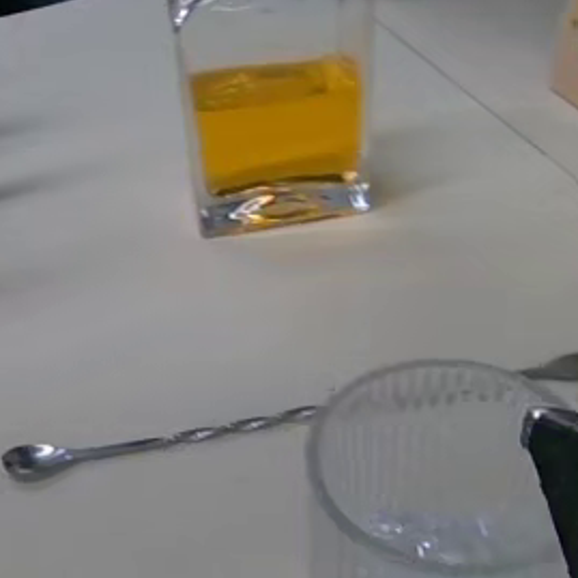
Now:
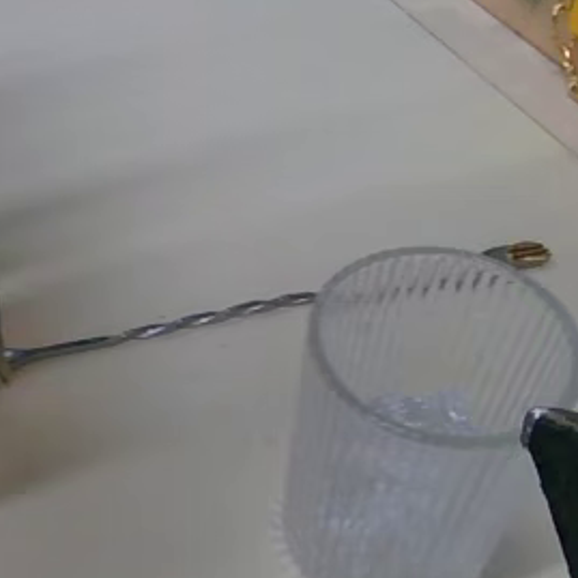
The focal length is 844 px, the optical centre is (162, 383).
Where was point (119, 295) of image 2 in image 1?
[174, 397]
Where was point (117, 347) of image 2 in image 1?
[166, 450]
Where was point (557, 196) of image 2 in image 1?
out of view
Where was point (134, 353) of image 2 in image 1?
[182, 456]
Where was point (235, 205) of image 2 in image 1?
[299, 308]
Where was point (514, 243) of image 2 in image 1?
out of view
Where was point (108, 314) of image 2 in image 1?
[161, 416]
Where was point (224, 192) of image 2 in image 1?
[290, 295]
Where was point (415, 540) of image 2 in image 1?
out of view
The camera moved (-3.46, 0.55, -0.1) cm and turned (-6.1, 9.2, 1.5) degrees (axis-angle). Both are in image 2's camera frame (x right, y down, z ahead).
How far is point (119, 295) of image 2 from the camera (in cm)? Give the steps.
Same point in image 1: (174, 397)
Lens distortion: small
With the camera's turn undone = (174, 397) rotated by (6.1, -9.2, -1.5) degrees = (36, 308)
Parallax in x = 36 - 119 = -83 px
Pixels from centre = 36 - 162 = -126 px
Depth = (focal length × move right - pixels from centre × move ahead) / parallax = (844 × (-3.46) - (-126) × (-0.1)) / (-83) = (-2920.24 - 12.6) / (-83) = -2932.84 / (-83) = 35.3 cm
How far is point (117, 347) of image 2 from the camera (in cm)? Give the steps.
Same point in image 1: (166, 450)
Lens distortion: small
With the camera's turn undone = (166, 450) rotated by (6.1, -9.2, -1.5) degrees = (30, 362)
Parallax in x = 30 - 117 = -87 px
Pixels from centre = 30 - 162 = -132 px
Depth = (focal length × move right - pixels from centre × move ahead) / parallax = (844 × (-3.46) - (-132) × (-0.1)) / (-87) = (-2920.24 - 13.2) / (-87) = -2933.44 / (-87) = 33.7 cm
